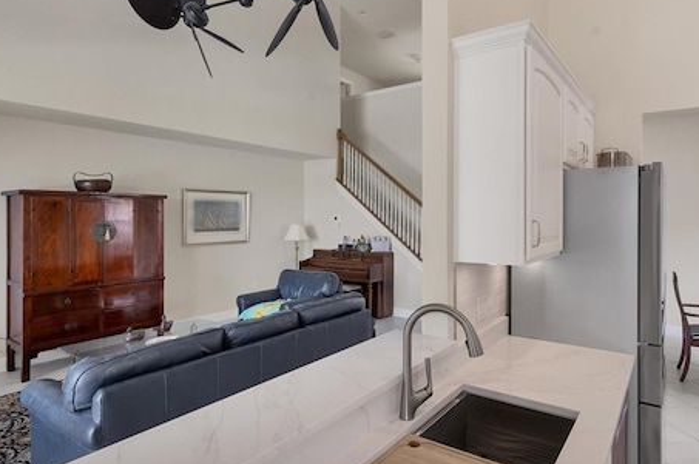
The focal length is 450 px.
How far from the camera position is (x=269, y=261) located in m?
7.11

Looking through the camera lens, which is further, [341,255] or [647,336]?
[341,255]

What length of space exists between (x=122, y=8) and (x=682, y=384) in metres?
6.40

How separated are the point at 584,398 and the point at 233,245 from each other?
5.73 metres

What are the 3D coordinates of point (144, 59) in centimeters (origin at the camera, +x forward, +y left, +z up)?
(480, 210, 181)

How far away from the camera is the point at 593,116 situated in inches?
111

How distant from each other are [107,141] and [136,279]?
163 centimetres

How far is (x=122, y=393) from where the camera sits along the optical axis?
2.33 metres

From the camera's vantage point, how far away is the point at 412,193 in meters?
7.17

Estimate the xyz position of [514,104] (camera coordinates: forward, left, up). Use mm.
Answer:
(1644, -645, 499)

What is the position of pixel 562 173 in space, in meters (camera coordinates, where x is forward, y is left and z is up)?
(2.16, -1.09, 0.30)

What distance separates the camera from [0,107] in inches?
167

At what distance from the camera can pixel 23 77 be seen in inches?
161

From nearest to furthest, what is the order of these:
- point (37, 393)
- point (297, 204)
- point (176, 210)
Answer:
point (37, 393)
point (176, 210)
point (297, 204)

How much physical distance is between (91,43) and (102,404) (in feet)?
11.9

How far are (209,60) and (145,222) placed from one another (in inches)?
78.3

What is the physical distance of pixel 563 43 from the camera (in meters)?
2.98

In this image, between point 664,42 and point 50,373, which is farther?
point 50,373

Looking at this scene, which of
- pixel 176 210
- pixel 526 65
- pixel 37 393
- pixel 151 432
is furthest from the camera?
pixel 176 210

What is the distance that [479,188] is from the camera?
1.79m

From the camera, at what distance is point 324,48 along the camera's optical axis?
22.3 feet

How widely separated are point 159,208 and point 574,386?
4816 millimetres

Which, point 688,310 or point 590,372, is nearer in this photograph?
point 590,372
